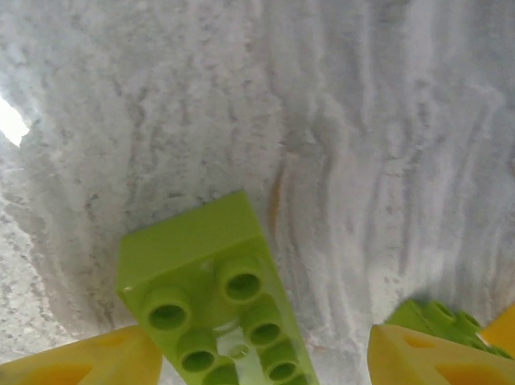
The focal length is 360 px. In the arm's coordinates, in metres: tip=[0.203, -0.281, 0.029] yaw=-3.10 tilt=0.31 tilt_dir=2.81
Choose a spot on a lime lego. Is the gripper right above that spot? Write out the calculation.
Lime lego: at (205, 292)
Where the gripper would land: (264, 344)
Offset right in the image: about -0.014 m
Offset up in the image: about 0.027 m
Image right, in the arm's axes = (cos(yaw), sin(yaw)) = (cos(-3.10), sin(-3.10)) = (-0.999, -0.042)
Image up, in the arm's axes = (-sin(yaw), cos(yaw)) = (0.042, -0.999)
Move = offset right * image right + offset up * image up = -0.014 * (-0.999, -0.042) + 0.027 * (0.042, -0.999) = (0.015, -0.026) m
Target = tip + move = (0.203, -0.281) + (0.015, -0.026) = (0.218, -0.307) m
Length of the move = sqrt(0.015^2 + (-0.026)^2) = 0.030 m
Lined up (within 0.02 m)? 0.030 >= 0.02, so no
